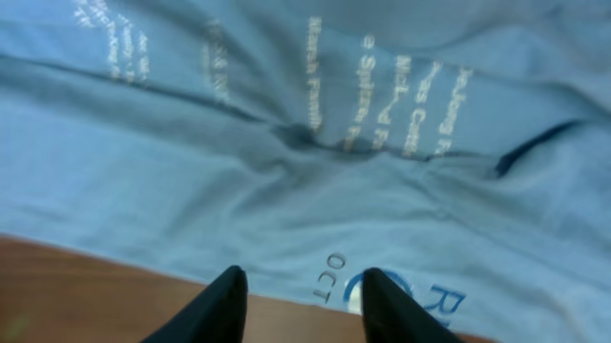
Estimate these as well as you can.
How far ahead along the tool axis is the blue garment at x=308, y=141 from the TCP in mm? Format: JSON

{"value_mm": 122}

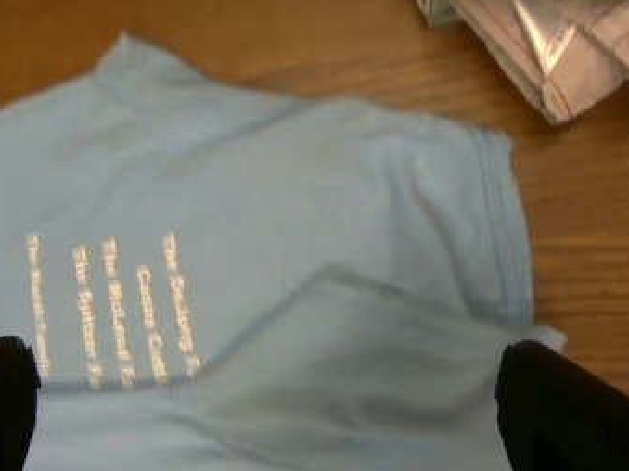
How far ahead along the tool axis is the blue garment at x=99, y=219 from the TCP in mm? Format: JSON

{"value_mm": 257}

